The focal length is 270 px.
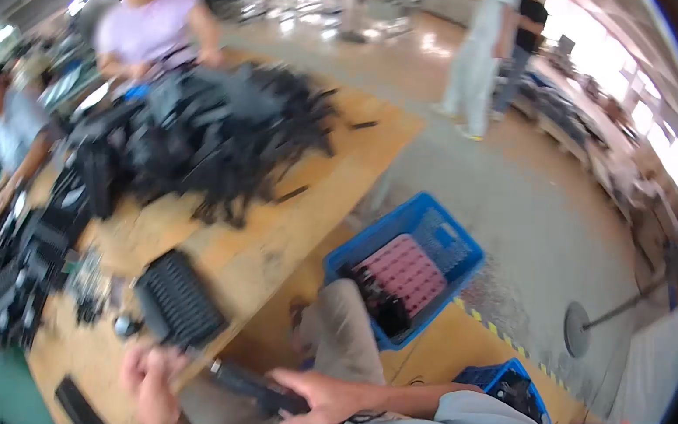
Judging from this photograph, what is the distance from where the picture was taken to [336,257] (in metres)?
1.007

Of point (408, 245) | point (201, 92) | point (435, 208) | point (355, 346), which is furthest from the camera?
point (408, 245)

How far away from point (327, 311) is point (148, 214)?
1.661 feet

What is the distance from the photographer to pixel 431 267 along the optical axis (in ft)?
4.194

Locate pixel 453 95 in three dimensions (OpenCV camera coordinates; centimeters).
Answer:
(90.0, -88.5, 179.9)

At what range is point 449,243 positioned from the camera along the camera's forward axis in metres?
1.180

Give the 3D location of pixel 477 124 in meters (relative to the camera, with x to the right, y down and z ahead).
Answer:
(1.121, -0.699, 1.870)

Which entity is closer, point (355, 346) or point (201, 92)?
point (201, 92)

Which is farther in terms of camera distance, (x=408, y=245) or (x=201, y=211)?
(x=408, y=245)

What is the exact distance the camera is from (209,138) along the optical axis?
1.490 ft

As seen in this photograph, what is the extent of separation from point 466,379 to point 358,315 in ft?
2.282

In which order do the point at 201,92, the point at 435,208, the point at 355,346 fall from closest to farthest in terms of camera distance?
the point at 201,92, the point at 355,346, the point at 435,208

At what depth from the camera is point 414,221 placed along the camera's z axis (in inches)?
49.49

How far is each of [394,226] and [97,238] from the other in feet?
3.529

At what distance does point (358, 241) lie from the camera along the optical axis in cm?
102.8

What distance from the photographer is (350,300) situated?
27.28 inches

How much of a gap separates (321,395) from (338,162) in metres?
0.486

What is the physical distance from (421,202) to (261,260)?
90.9 centimetres

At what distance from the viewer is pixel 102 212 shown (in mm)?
450

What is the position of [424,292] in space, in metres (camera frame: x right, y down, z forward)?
(0.415, 0.373, 1.201)

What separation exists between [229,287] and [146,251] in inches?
7.80

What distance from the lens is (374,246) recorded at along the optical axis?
1175 mm
